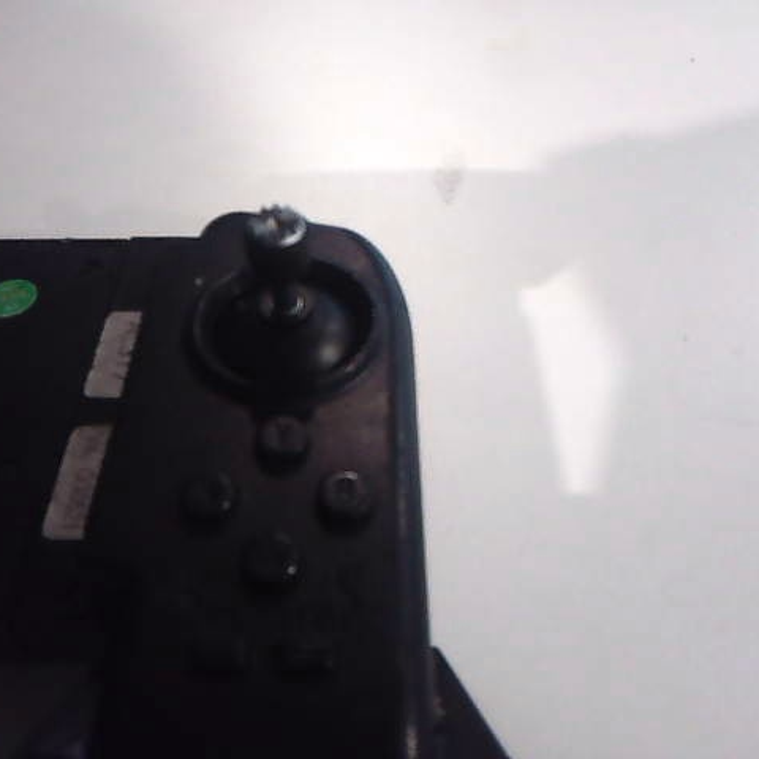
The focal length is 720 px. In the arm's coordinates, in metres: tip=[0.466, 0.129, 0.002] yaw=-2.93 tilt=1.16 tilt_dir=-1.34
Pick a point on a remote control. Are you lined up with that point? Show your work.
Remote control: pixel (127, 454)
Where the gripper would land, going straight down: (274, 657)
Offset right in the picture ≈ -0.019 m
Offset up in the picture ≈ 0.021 m
Picture right, in the arm's axes = (cos(yaw), sin(yaw)) = (cos(-2.93), sin(-2.93)) = (-0.978, -0.210)
Picture up, in the arm's axes = (-sin(yaw), cos(yaw)) = (0.210, -0.978)
Move = offset right × picture right + offset up × picture up = -0.019 × (-0.978, -0.210) + 0.021 × (0.210, -0.978) = (0.023, -0.017) m
Goal = tip + move = (0.466, 0.129) + (0.023, -0.017) = (0.489, 0.112) m
Distance to move = √(0.023² + (-0.017)²) = 0.029 m
Lined up (within 0.02 m)? 0.029 ≥ 0.02, so no
